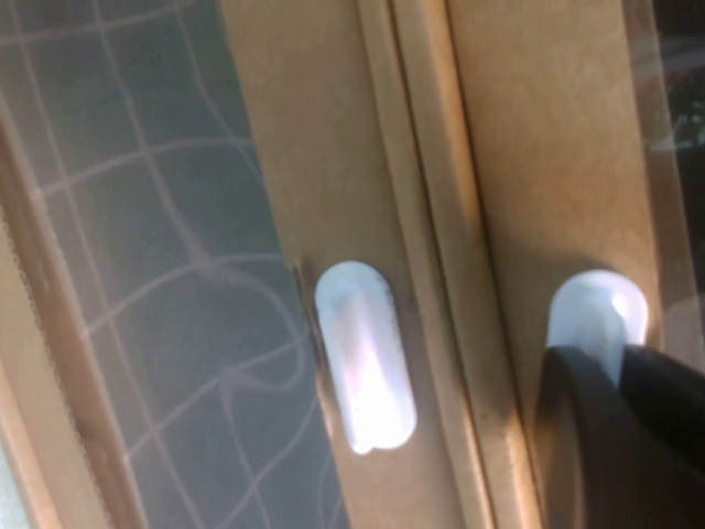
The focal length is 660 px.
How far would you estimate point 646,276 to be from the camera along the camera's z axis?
0.107 m

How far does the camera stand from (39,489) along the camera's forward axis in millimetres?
196

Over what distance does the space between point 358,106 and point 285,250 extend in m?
0.034

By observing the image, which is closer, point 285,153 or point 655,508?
point 655,508

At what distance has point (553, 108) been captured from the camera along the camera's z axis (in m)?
0.106

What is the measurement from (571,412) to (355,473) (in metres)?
0.066

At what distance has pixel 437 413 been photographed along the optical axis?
0.129 m

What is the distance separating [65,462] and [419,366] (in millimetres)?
116

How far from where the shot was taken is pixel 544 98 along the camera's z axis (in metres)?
0.106

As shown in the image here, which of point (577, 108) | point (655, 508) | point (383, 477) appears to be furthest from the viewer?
point (383, 477)

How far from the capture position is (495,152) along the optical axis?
111 millimetres

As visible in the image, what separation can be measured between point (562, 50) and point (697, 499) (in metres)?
0.069

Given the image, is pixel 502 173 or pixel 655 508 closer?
pixel 655 508

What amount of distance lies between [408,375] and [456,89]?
2.16 inches

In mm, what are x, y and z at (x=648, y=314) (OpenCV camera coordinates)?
(50, 7, 110)

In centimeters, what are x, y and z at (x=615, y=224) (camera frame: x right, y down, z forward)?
(4.3, -0.8, 10.7)

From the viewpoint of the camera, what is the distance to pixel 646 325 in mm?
108

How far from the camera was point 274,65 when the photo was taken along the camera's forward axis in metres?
0.124

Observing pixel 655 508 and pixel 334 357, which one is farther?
pixel 334 357

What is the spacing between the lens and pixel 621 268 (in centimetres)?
10.8

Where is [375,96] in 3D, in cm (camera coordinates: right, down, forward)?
(0.5, -3.1, 11.6)

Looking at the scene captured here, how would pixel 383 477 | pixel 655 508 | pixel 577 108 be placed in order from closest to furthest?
1. pixel 655 508
2. pixel 577 108
3. pixel 383 477

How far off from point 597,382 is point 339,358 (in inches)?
2.02
